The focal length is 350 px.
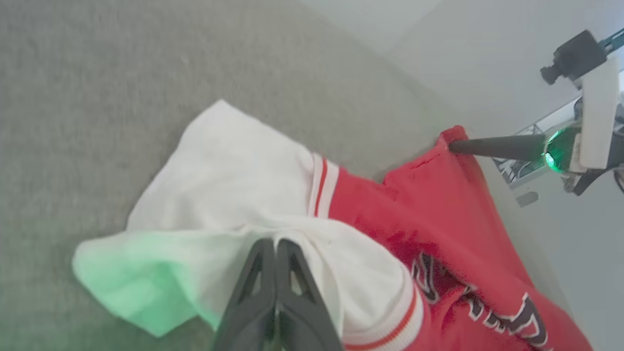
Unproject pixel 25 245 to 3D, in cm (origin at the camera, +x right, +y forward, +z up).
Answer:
(-8.0, 9.0, -1.9)

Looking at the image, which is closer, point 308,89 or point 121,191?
point 121,191

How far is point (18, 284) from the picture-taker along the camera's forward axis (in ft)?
0.276

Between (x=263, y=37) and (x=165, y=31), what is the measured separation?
3.63 inches

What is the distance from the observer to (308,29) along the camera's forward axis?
338 millimetres

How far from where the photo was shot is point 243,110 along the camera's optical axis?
19.3 cm

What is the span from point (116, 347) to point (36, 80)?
0.315 feet

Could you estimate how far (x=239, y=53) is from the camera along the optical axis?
8.83 inches

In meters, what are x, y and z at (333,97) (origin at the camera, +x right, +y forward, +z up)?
(0.016, 0.291, 0.061)

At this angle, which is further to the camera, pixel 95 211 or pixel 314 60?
pixel 314 60

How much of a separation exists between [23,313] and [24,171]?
4.3 cm

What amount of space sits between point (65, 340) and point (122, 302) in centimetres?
1.7

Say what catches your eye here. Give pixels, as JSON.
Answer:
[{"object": "sleeve cloth", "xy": [225, 230]}]

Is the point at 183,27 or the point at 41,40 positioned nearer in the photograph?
the point at 41,40

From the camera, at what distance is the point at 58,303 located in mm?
88

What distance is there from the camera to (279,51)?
0.267m

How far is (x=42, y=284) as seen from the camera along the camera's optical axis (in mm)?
88

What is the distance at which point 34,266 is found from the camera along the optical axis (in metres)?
0.089
